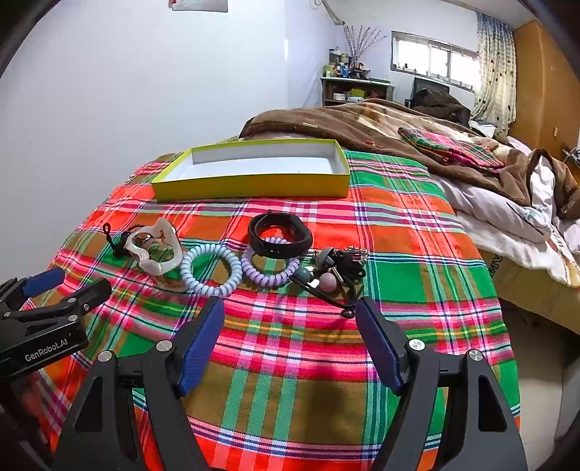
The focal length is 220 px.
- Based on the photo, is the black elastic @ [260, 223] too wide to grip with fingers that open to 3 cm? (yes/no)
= Yes
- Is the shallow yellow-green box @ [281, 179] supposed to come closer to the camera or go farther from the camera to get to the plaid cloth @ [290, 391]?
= closer
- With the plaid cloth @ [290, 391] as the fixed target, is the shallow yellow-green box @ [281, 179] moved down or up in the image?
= down
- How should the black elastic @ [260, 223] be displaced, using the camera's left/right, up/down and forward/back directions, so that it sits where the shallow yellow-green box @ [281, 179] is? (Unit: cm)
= right 1.8, up 5.8, forward 4.7
